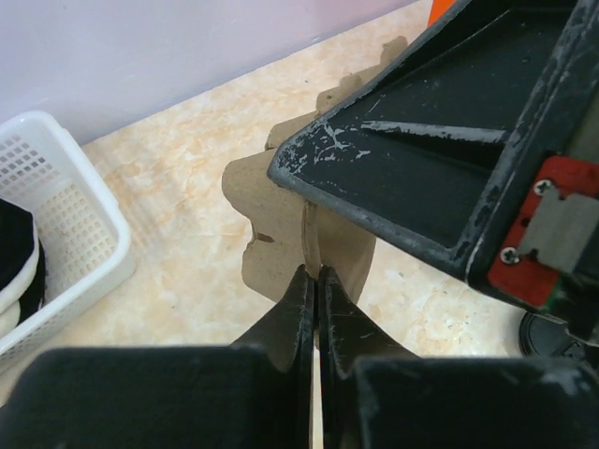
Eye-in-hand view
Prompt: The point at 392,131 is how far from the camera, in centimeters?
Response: 10.3 centimeters

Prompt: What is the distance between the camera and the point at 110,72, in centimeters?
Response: 56.5 centimeters

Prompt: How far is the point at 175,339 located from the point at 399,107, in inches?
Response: 18.3 inches

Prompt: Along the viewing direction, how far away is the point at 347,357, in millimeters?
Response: 70 millimeters

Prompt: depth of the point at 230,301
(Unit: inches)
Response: 20.1 inches

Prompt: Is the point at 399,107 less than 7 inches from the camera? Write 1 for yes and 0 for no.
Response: 1

